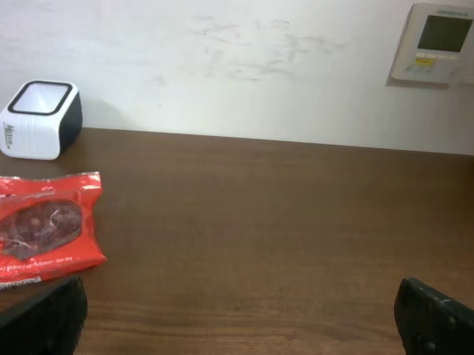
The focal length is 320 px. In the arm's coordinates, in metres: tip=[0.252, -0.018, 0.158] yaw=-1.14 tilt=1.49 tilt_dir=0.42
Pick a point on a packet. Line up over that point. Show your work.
Packet: pixel (42, 247)
Going straight down, the gripper lands: below the image
Error right in the image: about -0.169 m
Error up in the image: about 0.156 m
Image right, in the arm's axes = (cos(yaw), sin(yaw)) = (cos(-1.14), sin(-1.14)) = (0.418, -0.909)
Image up, in the arm's axes = (-sin(yaw), cos(yaw)) = (0.909, 0.418)
Move = error right * image right + error up * image up = -0.169 * (0.418, -0.909) + 0.156 * (0.909, 0.418) = (0.071, 0.219) m
New position = tip + move = (0.252, -0.018) + (0.071, 0.219) = (0.323, 0.201) m
Distance to move = sqrt(0.071^2 + 0.219^2) = 0.230 m
Already lined up (within 0.02 m)? 0.230 >= 0.02, so no
